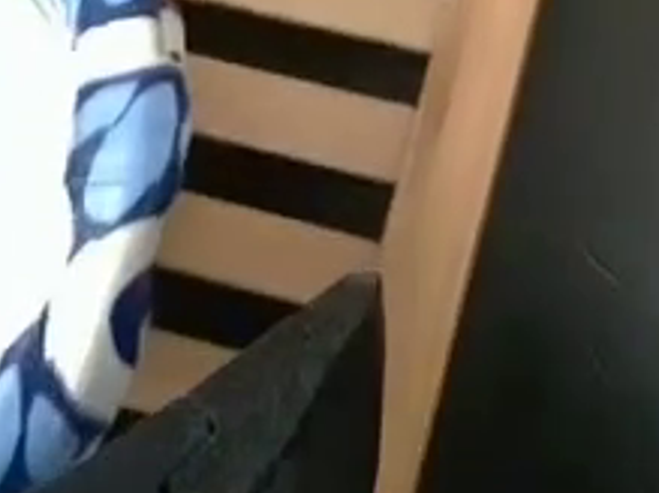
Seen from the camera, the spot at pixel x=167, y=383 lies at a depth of 0.190 m.
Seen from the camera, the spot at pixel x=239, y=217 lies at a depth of 0.190 m.
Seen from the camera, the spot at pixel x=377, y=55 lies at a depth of 0.190 m.
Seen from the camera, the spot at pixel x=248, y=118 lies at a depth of 0.191 m.
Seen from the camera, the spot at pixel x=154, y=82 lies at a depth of 0.125 m.
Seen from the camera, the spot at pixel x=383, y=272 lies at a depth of 0.174 m.
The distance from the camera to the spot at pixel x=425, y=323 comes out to 0.172 m.
